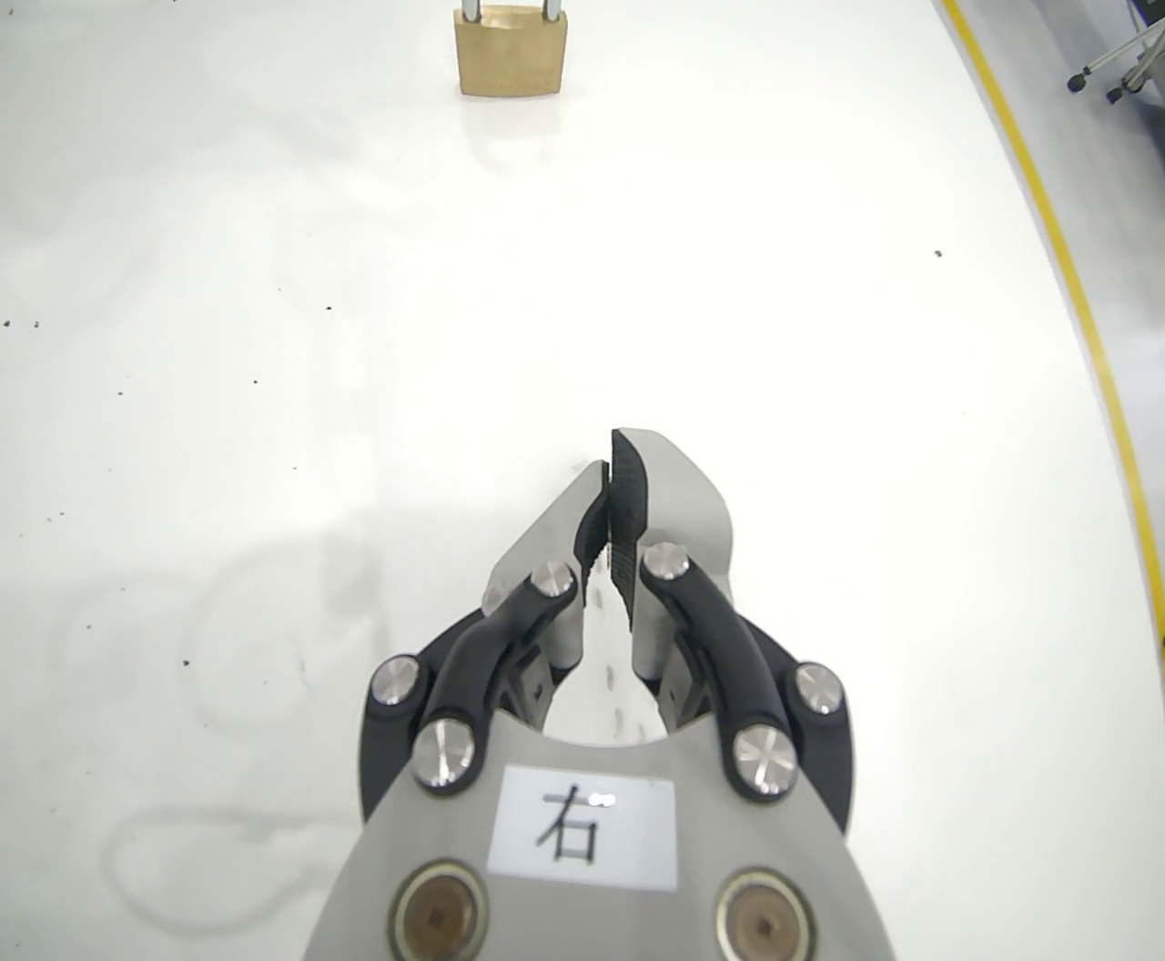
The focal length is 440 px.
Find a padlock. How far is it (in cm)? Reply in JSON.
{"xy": [509, 55], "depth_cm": 17.1}
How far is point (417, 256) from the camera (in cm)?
17.3
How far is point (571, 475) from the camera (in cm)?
16.9
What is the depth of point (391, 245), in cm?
17.2
